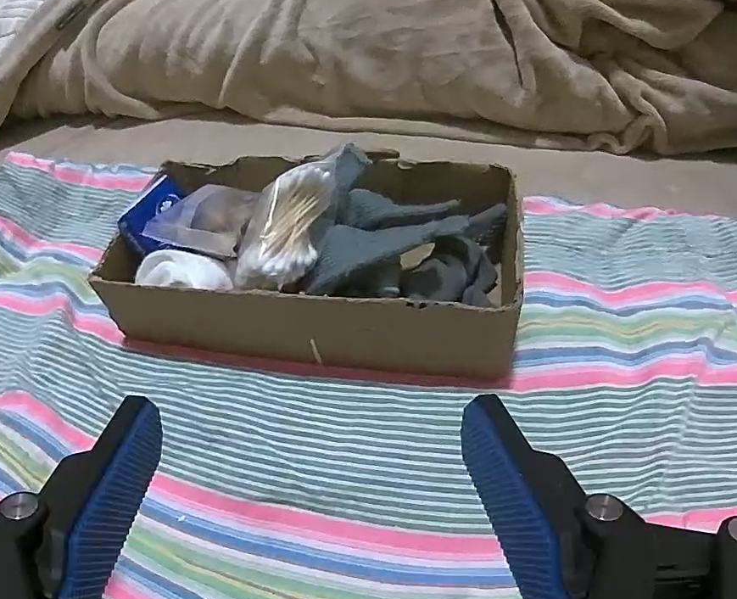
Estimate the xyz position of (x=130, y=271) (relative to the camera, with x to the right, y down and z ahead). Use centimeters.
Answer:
(-16.0, -1.7, 32.7)

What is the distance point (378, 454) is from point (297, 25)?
0.436 meters

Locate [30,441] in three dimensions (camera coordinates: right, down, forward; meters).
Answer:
(-0.199, 0.090, 0.259)

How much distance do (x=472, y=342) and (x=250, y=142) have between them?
1.246ft

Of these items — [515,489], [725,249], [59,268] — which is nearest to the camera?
[515,489]

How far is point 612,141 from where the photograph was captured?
48.6 centimetres

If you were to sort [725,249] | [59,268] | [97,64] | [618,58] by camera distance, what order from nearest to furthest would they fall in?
[725,249], [59,268], [618,58], [97,64]

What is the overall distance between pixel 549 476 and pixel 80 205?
0.498 meters

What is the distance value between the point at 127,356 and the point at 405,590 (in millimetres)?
230

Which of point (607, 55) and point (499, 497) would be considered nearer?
point (499, 497)

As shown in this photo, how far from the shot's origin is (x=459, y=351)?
0.275 m

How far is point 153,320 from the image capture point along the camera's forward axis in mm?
306

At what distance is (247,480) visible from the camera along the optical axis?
0.878ft

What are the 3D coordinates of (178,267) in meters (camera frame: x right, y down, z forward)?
(-0.110, -0.018, 0.288)

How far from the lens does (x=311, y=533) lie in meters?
0.250

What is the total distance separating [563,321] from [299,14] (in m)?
0.405

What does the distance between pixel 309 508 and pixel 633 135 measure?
1.514ft

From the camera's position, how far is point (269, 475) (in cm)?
26.8

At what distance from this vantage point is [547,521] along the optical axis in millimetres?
79

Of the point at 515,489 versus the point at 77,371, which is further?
the point at 77,371

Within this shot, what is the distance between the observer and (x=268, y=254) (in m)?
0.276

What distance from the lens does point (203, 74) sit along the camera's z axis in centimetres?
53.7

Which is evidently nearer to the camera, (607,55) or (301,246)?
(301,246)
